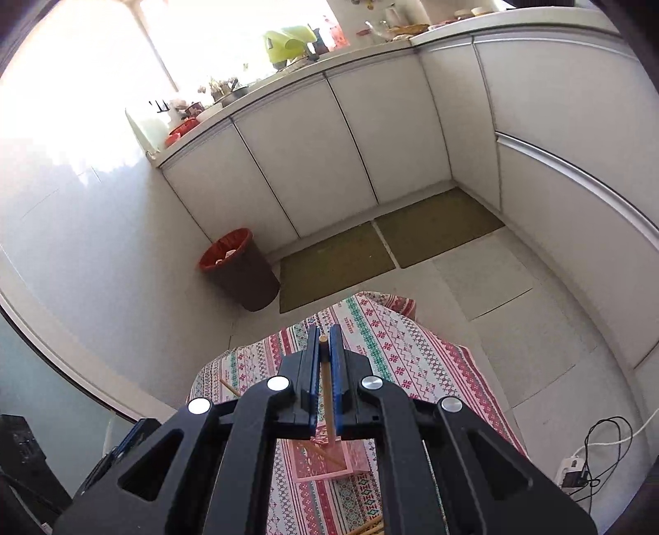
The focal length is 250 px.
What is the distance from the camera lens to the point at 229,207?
1.046m

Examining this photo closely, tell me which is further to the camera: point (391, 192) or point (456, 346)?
point (391, 192)

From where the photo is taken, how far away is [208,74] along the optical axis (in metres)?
1.062

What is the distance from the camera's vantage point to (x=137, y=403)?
1.249ft

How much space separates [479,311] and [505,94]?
0.635 metres

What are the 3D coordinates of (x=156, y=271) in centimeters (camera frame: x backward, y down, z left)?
(-72.7, 0.0, 57.6)

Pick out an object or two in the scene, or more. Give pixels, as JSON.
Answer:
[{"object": "basket", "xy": [325, 461]}]

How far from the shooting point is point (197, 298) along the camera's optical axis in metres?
0.905

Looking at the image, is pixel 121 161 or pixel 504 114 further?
pixel 121 161

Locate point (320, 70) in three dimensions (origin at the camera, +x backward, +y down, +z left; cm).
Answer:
(-72.3, -74.4, 1.9)

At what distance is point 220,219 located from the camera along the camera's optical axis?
1080mm

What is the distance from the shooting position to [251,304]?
106.1 centimetres

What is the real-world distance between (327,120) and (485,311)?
2.875 feet

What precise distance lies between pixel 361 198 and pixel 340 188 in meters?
0.109

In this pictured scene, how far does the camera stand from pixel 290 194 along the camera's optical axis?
1.050 metres

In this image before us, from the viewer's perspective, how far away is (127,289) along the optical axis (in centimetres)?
57.7

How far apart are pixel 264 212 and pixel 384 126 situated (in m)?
0.641

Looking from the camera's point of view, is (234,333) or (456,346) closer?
(456,346)
